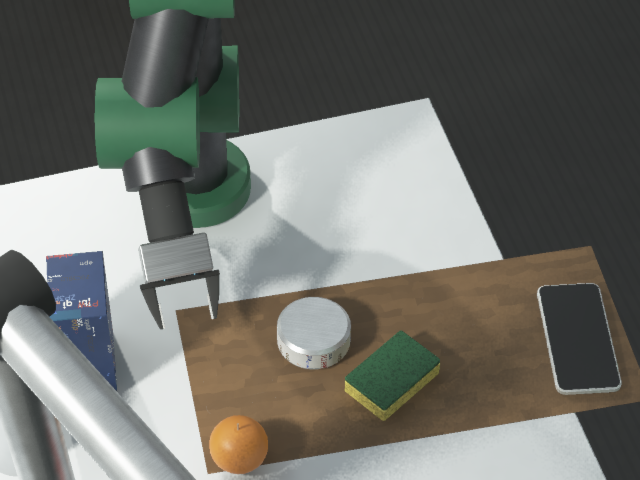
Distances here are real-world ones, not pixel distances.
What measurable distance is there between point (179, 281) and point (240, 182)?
0.257m

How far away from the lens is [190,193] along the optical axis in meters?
2.212

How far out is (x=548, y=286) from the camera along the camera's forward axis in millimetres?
2158

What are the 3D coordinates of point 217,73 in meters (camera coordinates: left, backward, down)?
(0.117, -2.069, -0.190)

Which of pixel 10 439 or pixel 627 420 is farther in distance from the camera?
pixel 627 420

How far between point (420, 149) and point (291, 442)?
476 millimetres

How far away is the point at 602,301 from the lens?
2.145 metres

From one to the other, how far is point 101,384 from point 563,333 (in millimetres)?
754

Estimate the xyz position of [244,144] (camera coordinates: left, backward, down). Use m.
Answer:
(0.096, -2.313, -0.122)

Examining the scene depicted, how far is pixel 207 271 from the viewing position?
79.07 inches

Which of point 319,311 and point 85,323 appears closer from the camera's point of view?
point 85,323

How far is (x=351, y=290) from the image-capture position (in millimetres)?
2161

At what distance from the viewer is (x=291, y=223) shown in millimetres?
2229

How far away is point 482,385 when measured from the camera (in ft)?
6.803

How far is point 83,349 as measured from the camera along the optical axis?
6.506ft

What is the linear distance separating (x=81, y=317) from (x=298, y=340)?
0.266 meters

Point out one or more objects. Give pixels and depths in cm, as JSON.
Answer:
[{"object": "sponge", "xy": [392, 375], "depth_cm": 204.8}, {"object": "can", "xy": [313, 333], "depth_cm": 207.5}]
